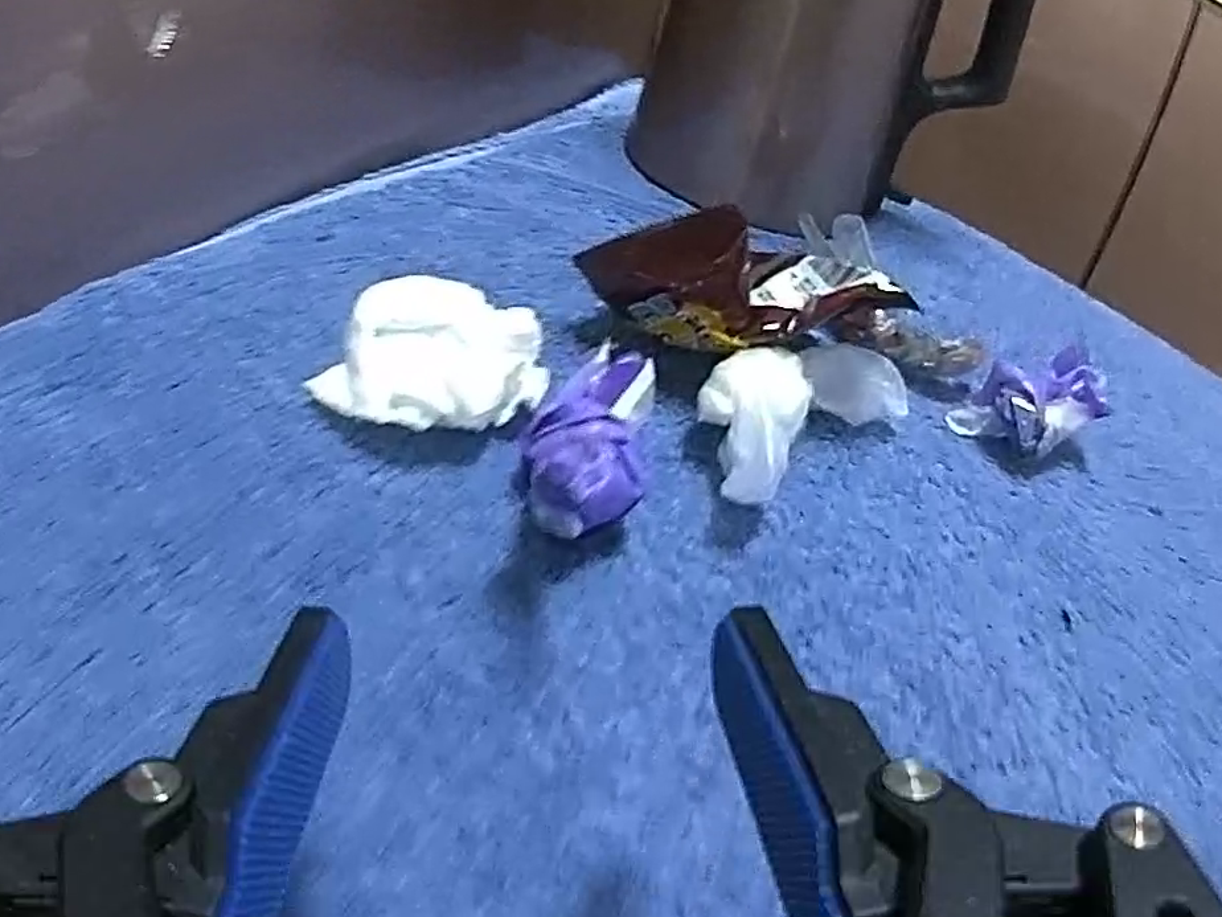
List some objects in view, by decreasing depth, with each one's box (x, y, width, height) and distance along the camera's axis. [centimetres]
1. purple candy wrapper: [947, 343, 164, 117]; 27.2 cm
2. brown plastic snack wrapper: [575, 205, 341, 150]; 26.5 cm
3. white crumpled tissue: [697, 344, 210, 161]; 24.4 cm
4. white crumpled tissue: [306, 275, 243, 155]; 24.2 cm
5. purple candy wrapper: [518, 347, 135, 193]; 20.6 cm

